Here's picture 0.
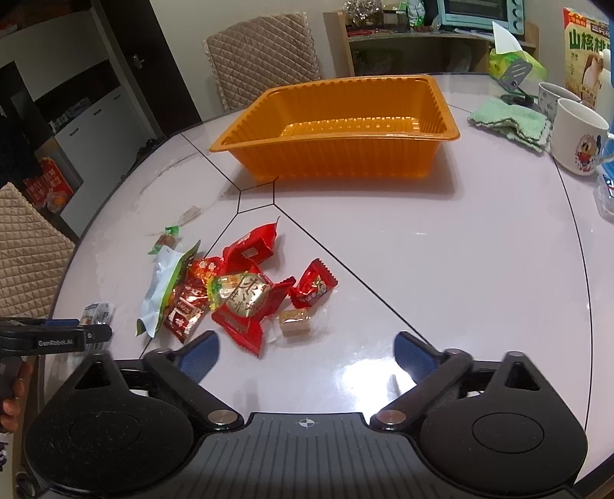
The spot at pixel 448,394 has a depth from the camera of three inches.
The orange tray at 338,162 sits twelve inches from the camera.
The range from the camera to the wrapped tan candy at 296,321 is eight inches.
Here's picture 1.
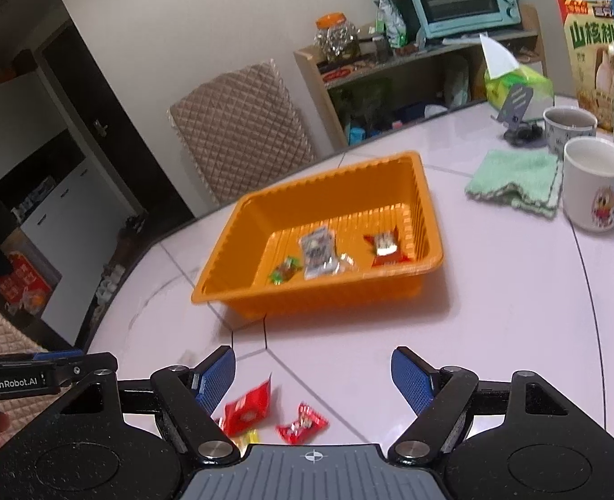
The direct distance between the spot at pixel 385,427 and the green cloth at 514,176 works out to thirteen inches.
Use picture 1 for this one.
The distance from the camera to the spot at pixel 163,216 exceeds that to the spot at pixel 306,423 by one hundred six inches.
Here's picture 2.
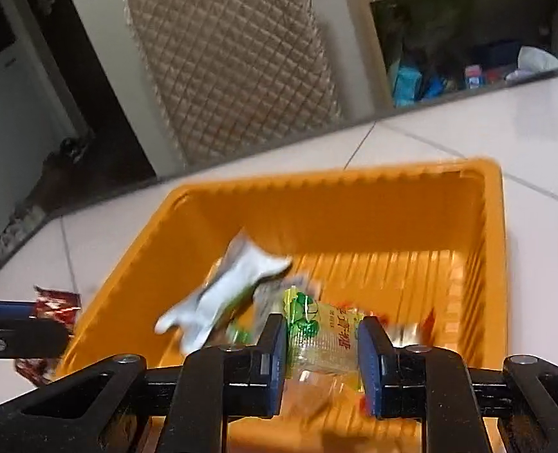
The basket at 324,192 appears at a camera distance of fourteen inches.
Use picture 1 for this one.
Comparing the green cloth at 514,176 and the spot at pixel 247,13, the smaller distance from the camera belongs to the green cloth at 514,176.
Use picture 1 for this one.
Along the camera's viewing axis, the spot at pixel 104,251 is ninety-nine inches out.
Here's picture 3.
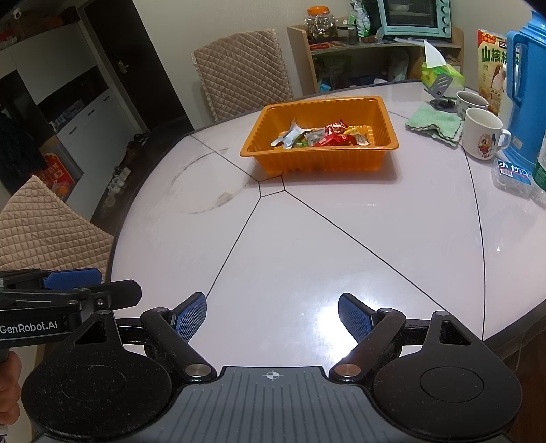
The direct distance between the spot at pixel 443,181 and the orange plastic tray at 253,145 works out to fourteen inches.
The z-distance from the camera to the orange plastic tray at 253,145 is eighteen inches.
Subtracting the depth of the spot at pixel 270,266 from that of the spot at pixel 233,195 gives five inches.
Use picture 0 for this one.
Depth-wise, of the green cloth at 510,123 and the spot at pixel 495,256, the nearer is the spot at pixel 495,256.
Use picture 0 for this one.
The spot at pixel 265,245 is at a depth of ten inches.
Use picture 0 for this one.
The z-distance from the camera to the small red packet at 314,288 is nine inches.
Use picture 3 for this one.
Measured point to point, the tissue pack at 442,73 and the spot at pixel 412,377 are thirty inches apart.
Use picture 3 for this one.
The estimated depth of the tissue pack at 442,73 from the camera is eighteen inches.
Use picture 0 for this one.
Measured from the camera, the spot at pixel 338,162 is twelve inches away.
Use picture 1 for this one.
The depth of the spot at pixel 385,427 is ten inches.
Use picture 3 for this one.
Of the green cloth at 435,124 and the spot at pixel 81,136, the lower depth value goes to the green cloth at 435,124.
